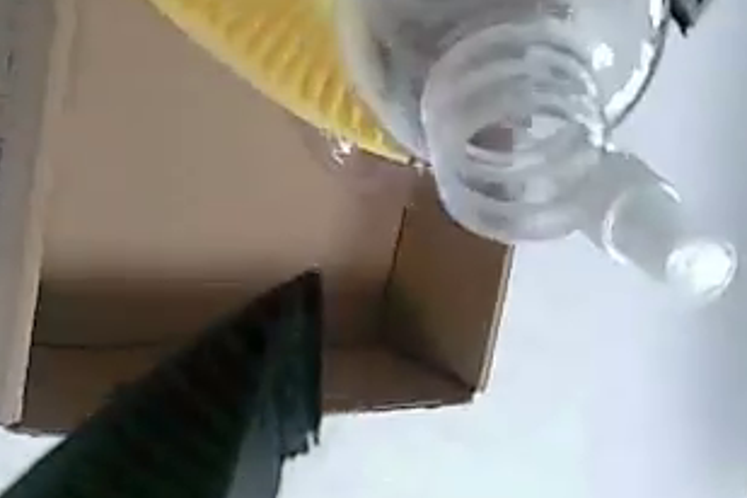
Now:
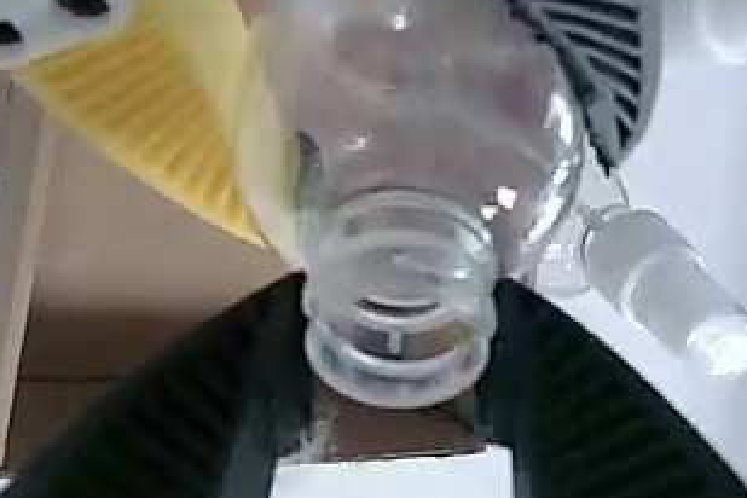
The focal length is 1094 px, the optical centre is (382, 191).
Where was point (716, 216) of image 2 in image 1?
[680, 176]
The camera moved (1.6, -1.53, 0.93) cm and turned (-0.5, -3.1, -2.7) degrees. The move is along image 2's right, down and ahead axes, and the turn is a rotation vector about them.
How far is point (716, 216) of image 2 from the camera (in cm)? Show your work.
In image 1: (680, 176)
Lens distortion: small
Corrected for the turn = (680, 176) rotated by (0.5, 3.1, 2.7) degrees = (745, 182)
Disparity in y = 182 - 216 = -34 px
Pixels from centre = 182 - 191 = -9 px
Depth = (focal length * move down - pixels from centre * move ahead) / disparity = (1094 * (-1.53) - (-9) * 0.93) / (-34) = (-1673.82 - (-8.37)) / (-34) = -1665.45 / (-34) = 49.0 cm
